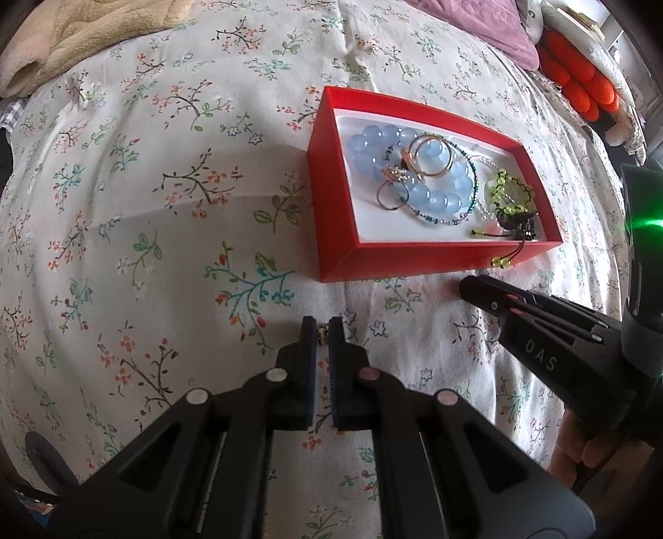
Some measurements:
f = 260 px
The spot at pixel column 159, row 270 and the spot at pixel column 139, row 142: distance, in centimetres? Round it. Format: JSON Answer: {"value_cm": 11}
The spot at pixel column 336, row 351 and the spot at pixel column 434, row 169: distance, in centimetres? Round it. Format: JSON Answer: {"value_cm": 12}
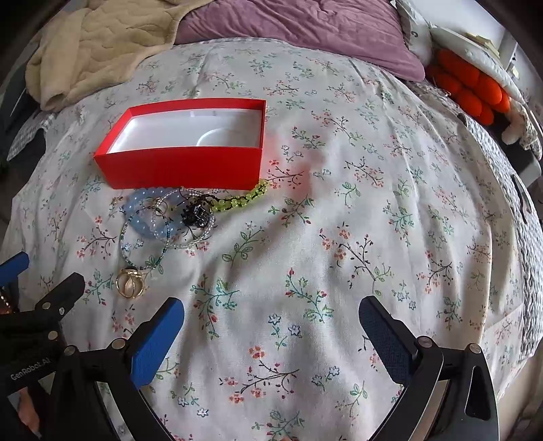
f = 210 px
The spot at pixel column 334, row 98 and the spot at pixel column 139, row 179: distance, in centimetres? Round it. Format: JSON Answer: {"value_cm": 33}
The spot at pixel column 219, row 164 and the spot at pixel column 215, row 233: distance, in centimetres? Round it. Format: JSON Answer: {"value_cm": 6}
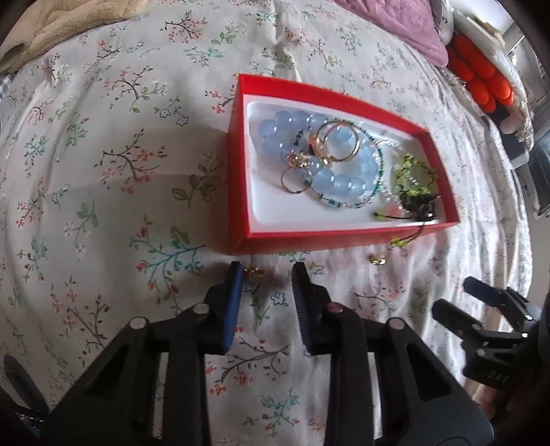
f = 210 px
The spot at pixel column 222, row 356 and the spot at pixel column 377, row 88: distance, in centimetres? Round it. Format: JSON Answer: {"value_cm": 33}
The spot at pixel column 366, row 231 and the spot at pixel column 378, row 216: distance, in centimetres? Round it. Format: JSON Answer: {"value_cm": 4}
